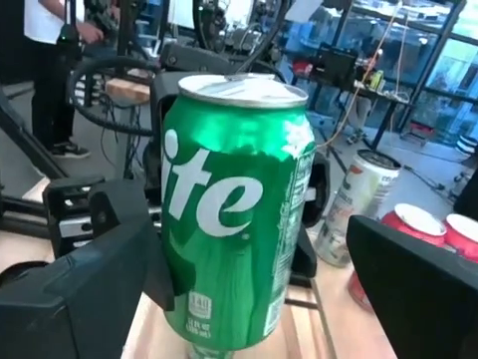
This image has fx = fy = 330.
Q1. Cropping in from just one edge, from which edge, bottom or top, would the green Sprite can at 239,141 survive longer than the red can at 475,242?
A1. bottom

Q2. If this image had been mistakenly mirrored left-to-right, on which side of the red can at 475,242 would the green Sprite can at 239,141 appear, left or right?
A2. right

Q3. To bring the red can at 475,242 to the middle of the view, should the viewport pan left or right?
A3. right

